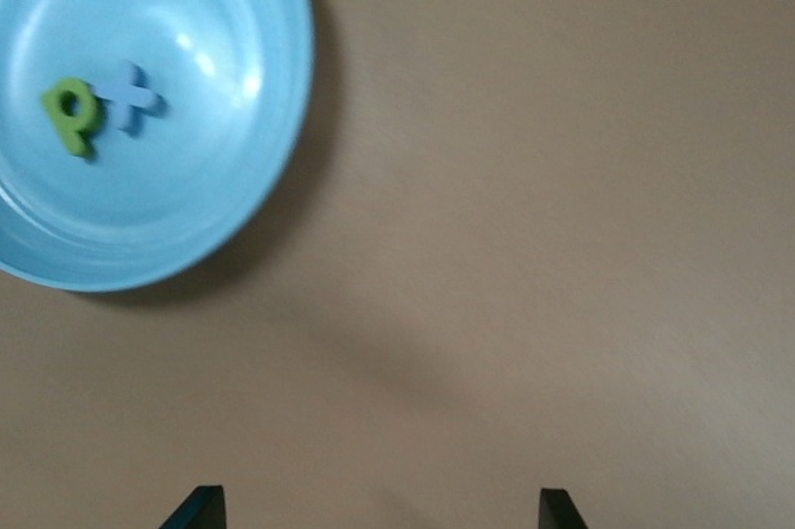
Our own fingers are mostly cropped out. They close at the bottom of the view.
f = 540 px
[INFO] fingertip-to-blue plate at pixel [117, 219] distance: 18.7cm
[INFO] the small green letter at pixel [74, 110] fingertip range: 23.2cm
